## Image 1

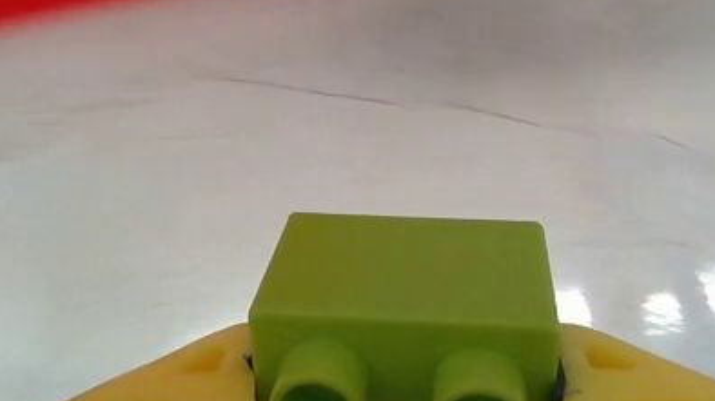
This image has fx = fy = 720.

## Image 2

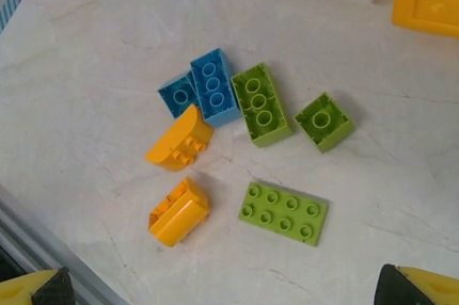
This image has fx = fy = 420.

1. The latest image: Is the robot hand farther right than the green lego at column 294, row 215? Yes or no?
No.
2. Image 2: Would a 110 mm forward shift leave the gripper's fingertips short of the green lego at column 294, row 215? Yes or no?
Yes.
